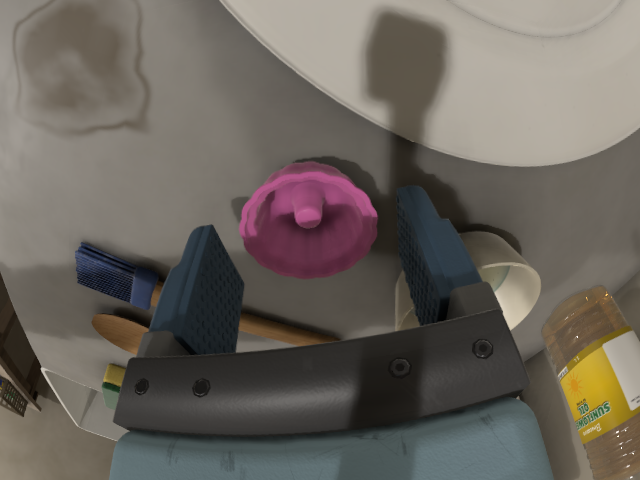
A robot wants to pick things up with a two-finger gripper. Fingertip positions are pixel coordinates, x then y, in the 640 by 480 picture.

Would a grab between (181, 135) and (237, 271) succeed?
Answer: No

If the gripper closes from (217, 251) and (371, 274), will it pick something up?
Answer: No

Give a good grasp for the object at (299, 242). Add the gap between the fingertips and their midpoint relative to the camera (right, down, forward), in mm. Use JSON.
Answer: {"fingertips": [[225, 207], [390, 202]], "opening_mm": 80, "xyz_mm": [-6, -17, 151]}

